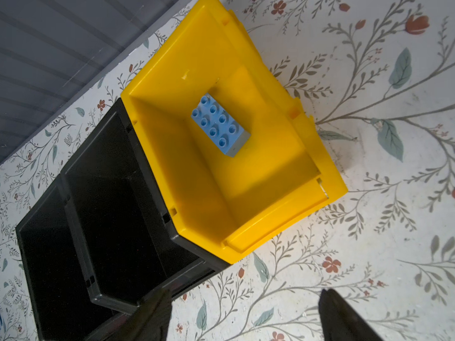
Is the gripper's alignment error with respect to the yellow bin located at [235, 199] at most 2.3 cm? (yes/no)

no

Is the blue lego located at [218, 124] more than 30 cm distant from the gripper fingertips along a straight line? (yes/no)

no

